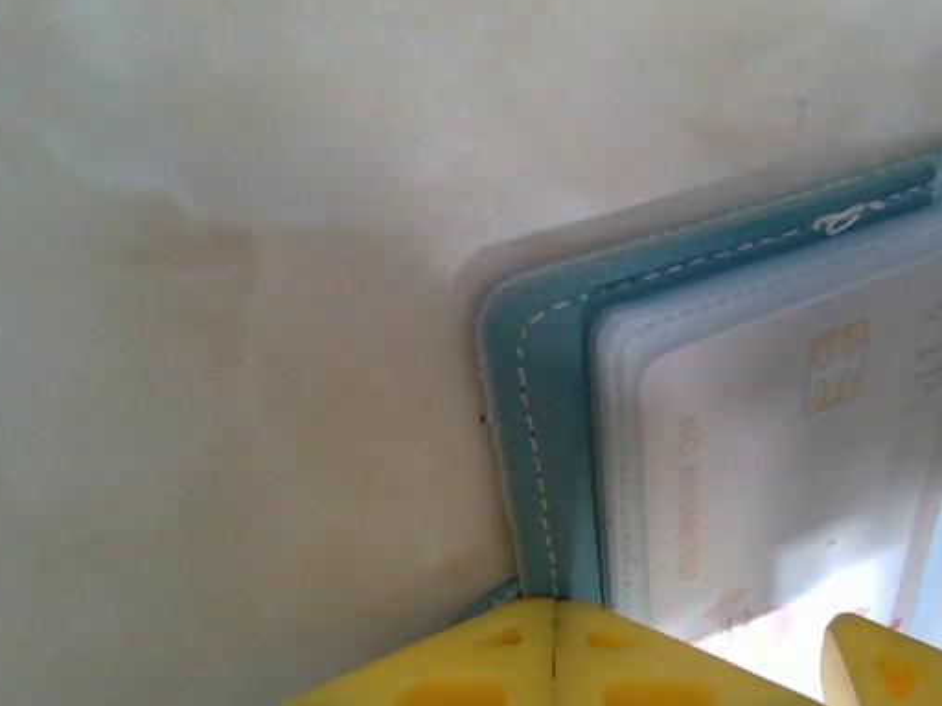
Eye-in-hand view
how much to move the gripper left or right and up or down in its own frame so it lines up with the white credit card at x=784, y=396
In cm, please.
Shift 2.7 centimetres right and 3.2 centimetres up.
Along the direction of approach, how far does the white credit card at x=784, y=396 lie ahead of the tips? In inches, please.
That'd be 0.2 inches.
